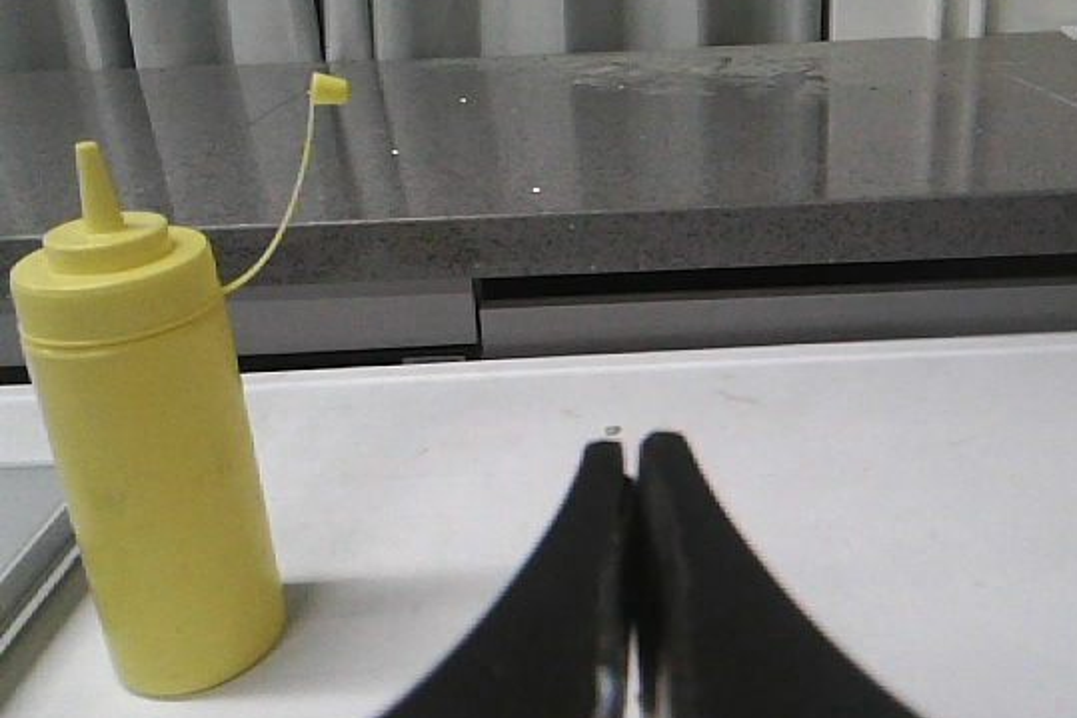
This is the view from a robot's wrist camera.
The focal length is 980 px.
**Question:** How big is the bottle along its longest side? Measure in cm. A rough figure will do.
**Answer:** 20 cm.

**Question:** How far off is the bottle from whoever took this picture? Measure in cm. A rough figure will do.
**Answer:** 31 cm.

